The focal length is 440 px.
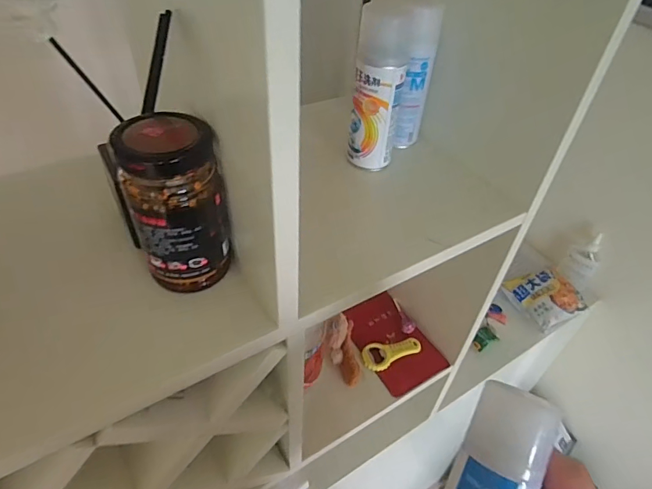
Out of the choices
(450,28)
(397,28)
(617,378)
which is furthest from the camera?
(617,378)

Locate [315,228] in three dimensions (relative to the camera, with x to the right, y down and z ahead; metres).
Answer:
(-0.013, -0.022, 0.585)

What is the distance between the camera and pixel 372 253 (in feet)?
1.929

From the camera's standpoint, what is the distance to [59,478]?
0.310 m

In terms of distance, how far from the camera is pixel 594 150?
0.854 metres

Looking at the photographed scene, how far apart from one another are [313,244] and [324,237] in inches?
0.72

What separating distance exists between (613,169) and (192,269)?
86.1 centimetres

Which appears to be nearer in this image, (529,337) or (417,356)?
(417,356)

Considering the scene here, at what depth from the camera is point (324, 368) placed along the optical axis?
66.6 centimetres

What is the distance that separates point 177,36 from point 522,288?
3.049 feet

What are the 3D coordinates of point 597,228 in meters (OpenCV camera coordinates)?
(0.630, -0.037, 1.000)

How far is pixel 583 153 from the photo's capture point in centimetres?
87.2

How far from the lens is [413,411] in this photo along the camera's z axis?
78.5cm

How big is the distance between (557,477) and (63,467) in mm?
329

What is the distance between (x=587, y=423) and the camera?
1266mm

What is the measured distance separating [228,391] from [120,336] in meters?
0.172

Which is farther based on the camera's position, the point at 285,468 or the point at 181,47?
the point at 285,468

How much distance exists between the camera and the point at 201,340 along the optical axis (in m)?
0.533

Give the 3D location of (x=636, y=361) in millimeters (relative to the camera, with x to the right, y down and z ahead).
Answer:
(813, 306, 1122)

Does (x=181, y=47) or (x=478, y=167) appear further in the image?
(x=478, y=167)

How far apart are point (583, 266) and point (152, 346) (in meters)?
0.995

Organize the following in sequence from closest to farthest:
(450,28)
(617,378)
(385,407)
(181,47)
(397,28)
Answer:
(181,47) → (397,28) → (450,28) → (385,407) → (617,378)

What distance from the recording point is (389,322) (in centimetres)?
73.8
